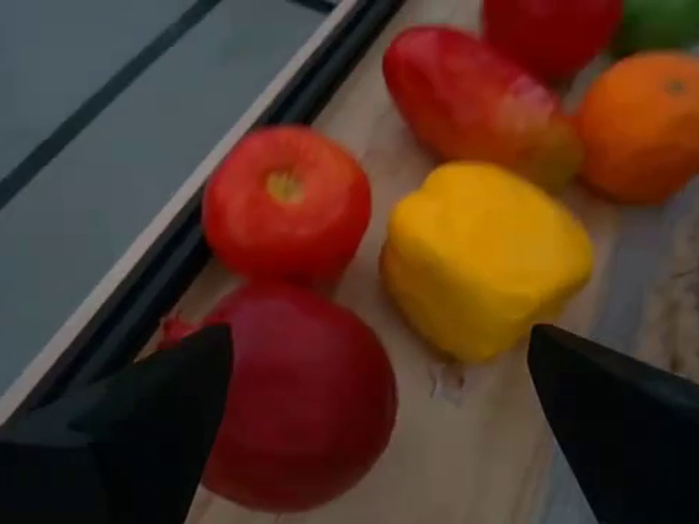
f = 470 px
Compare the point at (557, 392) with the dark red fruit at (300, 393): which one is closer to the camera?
point at (557, 392)

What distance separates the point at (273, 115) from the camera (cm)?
26.5

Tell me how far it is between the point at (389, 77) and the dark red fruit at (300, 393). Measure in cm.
19.5

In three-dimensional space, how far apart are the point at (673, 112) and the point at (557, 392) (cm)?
18.7

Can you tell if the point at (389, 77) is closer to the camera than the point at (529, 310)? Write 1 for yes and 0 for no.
0

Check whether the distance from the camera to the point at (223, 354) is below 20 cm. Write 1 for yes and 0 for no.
1

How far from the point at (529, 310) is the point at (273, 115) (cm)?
17.7

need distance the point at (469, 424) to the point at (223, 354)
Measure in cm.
13.5

